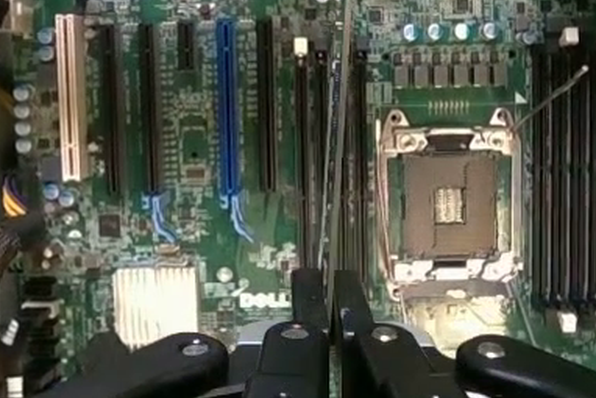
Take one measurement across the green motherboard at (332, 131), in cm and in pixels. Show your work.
Real size ~ 25.9 cm
Endpoints: (17, 131), (514, 131)
Size in pixels = 514 - 17 = 497 px
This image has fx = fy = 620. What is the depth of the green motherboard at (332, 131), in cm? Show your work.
Depth = focal length * real size / size in pixels = 620 * 25.9 / 497 = 32.3 cm
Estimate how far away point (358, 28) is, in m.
0.322
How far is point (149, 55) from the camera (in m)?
0.316
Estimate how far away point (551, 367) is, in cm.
9.7
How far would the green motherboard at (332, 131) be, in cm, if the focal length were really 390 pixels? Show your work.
Depth = focal length * real size / size in pixels = 390 * 25.9 / 497 = 20.3 cm
